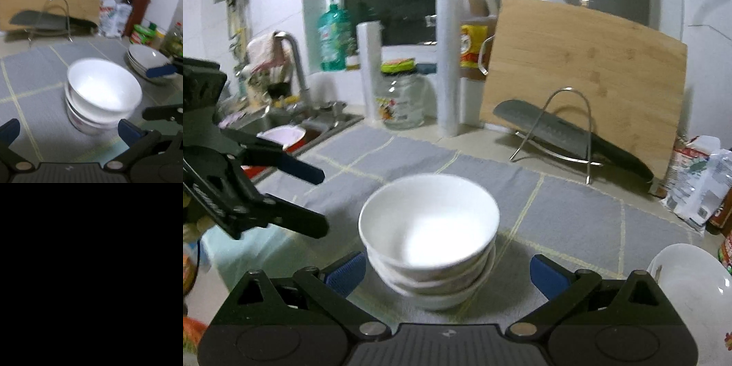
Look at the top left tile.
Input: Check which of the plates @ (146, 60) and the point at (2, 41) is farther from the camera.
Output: the plates @ (146, 60)
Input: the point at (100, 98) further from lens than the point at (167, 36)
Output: no
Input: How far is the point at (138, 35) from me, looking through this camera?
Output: 596 millimetres
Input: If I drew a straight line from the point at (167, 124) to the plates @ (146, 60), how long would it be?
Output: 265 millimetres
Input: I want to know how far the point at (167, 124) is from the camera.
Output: 327 millimetres
